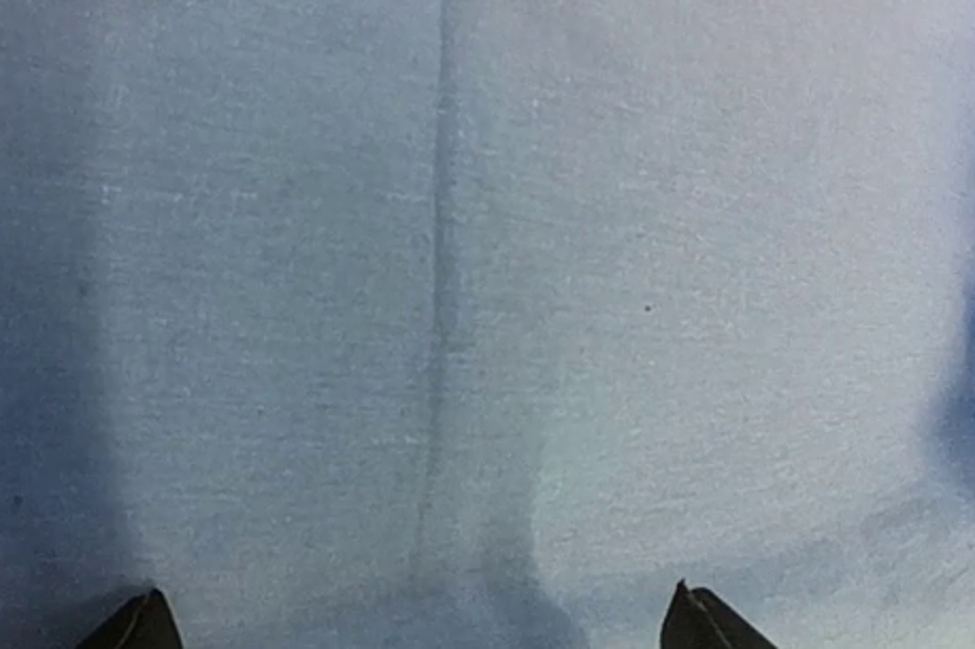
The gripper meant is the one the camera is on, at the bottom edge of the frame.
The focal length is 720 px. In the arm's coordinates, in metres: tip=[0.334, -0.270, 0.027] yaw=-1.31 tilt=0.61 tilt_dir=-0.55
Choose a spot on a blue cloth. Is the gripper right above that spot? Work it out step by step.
Blue cloth: pixel (426, 203)
Where the gripper would land: (366, 585)
Error right in the image ≈ 0.012 m
Error up in the image ≈ 0.063 m
Image right, in the arm's axes = (cos(yaw), sin(yaw)) = (cos(-1.31), sin(-1.31)) = (0.258, -0.966)
Image up, in the arm's axes = (-sin(yaw), cos(yaw)) = (0.966, 0.258)
Move = error right × image right + error up × image up = 0.012 × (0.258, -0.966) + 0.063 × (0.966, 0.258) = (0.064, 0.005) m
New position = tip + move = (0.334, -0.270) + (0.064, 0.005) = (0.398, -0.265) m
Length of the move = √(0.064² + 0.005²) = 0.064 m
Lined up (within 0.02 m)? 0.064 ≥ 0.02, so no
